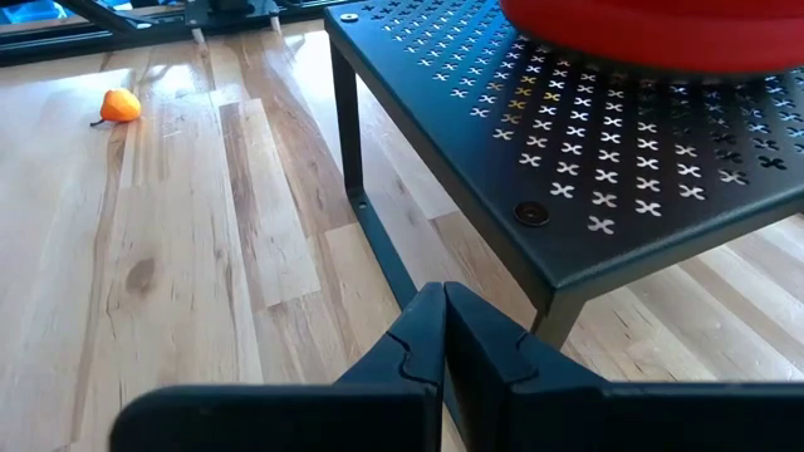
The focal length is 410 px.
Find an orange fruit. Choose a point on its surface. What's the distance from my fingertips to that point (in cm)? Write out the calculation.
Where the fingertips would meet: pixel (447, 299), depth: about 10.9 cm
Orange fruit: pixel (119, 106), depth: about 39.4 cm
Forward = object depth - fingertip depth = 39.4 - 10.9 = 28.5 cm
Right of the fingertips: about -29.0 cm
Down from the fingertips: about -13.9 cm
Straight-line distance = sqrt(forward^2 + right^2 + down^2) = sqrt(28.5^2 + (-29.0)^2 + (-13.9)^2) = 43.0 cm
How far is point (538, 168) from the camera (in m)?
0.123
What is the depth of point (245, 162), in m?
0.359
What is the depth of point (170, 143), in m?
0.382
